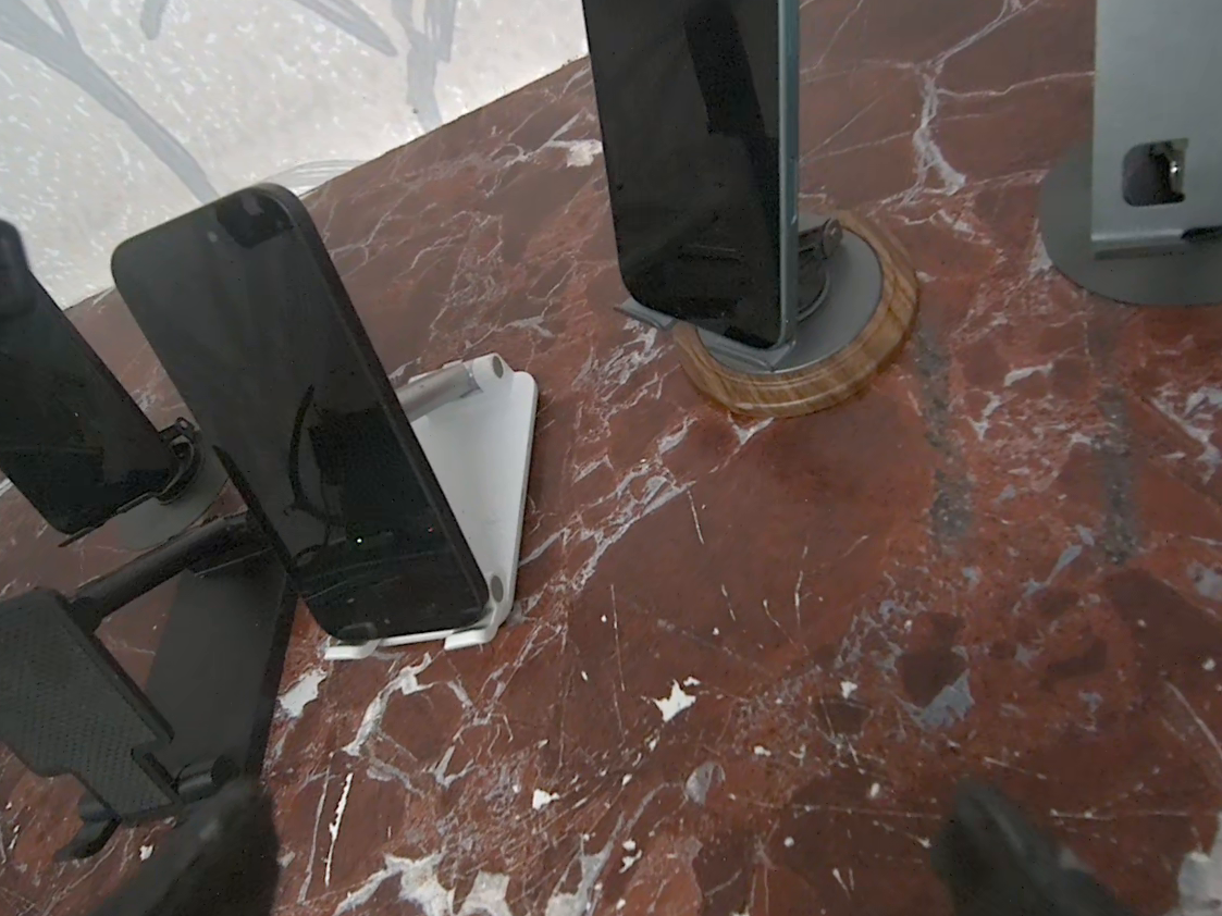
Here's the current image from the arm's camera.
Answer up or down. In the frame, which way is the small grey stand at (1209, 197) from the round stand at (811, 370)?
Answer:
up
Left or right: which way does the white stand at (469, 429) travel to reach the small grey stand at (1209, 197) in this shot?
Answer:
right
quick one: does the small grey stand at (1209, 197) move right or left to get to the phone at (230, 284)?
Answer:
left
